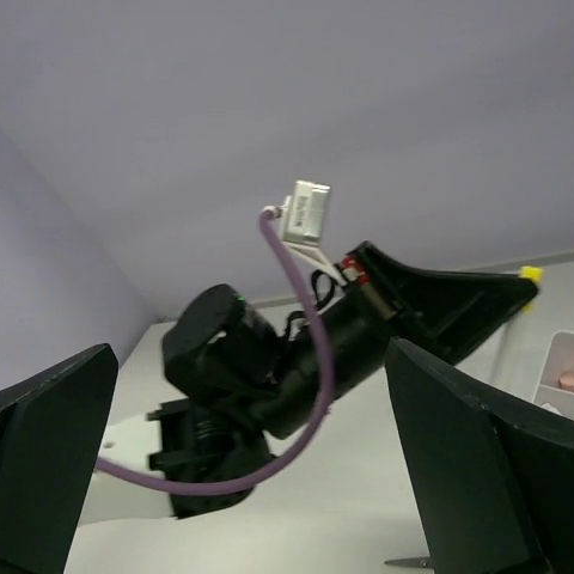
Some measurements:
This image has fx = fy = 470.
[INFO] the white divided container @ column 573, row 352 L/R of the gripper: Right.
[INFO] the white divided container @ column 573, row 352 ahead of fingertips along the gripper's pointing direction: 14.0cm.
